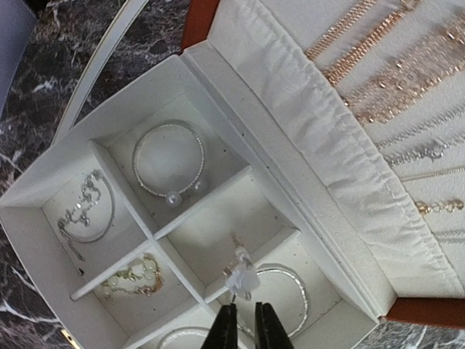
Suppose a lens blur is added that grows stronger with distance from the camera. Which of the tiny silvery stud @ (174,199) or the jewelry @ (368,1) would be less blurred?
the jewelry

To find the tiny silvery stud @ (174,199) in the image after spotting the jewelry @ (368,1), should I look left or right?
left

If a photographer sorted just the tiny silvery stud @ (174,199) and the jewelry @ (368,1) into near and far layers, would the tiny silvery stud @ (174,199) go in the background or the foreground?
the background

After turning this image a quarter turn clockwise, is the tiny silvery stud @ (174,199) below or above the jewelry @ (368,1)?
above

